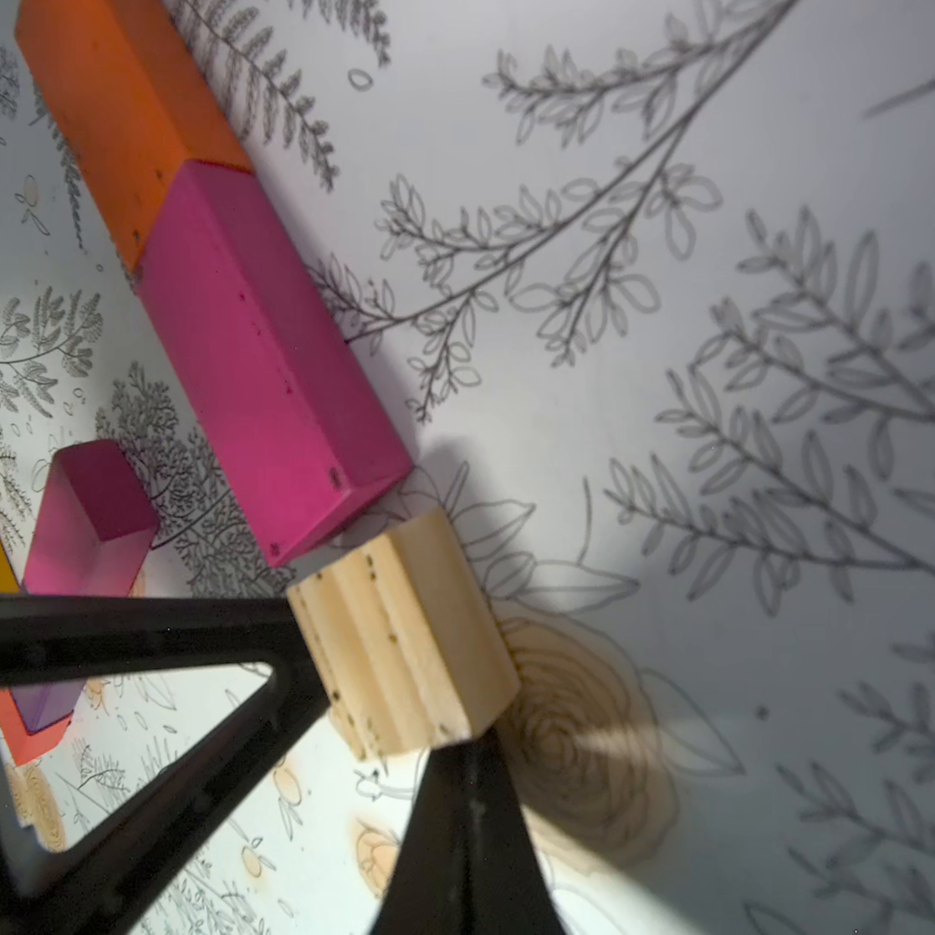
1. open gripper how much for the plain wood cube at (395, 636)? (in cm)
Around 3.0 centimeters across.
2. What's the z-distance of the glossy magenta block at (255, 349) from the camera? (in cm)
Close to 9.0 centimeters.
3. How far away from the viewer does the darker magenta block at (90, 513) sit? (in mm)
It's roughly 139 millimeters from the lens.
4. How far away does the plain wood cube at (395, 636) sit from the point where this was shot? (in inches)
That's 3.3 inches.
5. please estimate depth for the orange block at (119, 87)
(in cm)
About 10.2 centimeters from the camera.
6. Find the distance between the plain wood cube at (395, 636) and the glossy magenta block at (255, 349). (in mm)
That's roughly 47 millimeters.
